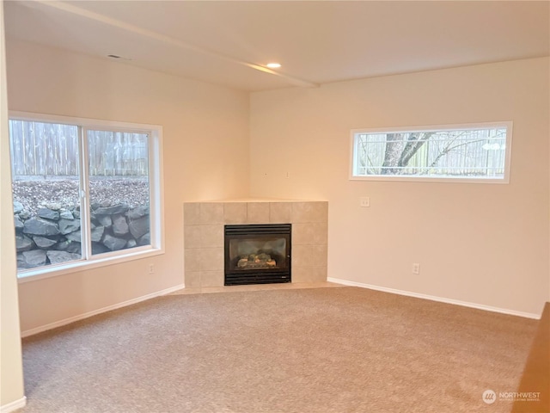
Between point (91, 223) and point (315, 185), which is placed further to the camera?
point (315, 185)

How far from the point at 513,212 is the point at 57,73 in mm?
4396

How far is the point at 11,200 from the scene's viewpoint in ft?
7.47

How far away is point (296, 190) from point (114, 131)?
7.59 ft

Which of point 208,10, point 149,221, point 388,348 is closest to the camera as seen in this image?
point 208,10

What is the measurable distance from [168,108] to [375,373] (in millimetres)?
3362

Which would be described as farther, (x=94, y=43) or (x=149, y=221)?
(x=149, y=221)

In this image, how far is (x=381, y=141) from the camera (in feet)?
15.4

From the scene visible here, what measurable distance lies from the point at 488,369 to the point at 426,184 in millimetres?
2035

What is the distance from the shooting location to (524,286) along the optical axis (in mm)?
3877

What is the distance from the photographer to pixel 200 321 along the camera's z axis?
12.2ft

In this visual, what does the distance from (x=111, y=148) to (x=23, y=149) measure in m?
0.84

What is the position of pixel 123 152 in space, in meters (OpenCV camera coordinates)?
(-1.60, -0.57, 4.23)

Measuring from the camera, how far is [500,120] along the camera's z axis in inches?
152

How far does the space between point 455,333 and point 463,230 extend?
1149 millimetres

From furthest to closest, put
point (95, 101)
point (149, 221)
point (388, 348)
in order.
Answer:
point (149, 221)
point (95, 101)
point (388, 348)

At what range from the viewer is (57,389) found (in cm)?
258

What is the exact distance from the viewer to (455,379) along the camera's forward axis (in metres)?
2.72

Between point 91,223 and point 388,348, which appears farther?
point 91,223

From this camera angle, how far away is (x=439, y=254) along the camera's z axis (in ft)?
14.2

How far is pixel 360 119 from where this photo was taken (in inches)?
185

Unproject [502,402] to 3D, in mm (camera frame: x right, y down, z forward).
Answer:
(1408, 1211, 2475)

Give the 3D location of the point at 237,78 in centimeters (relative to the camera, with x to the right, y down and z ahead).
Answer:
(-43, -147, 459)
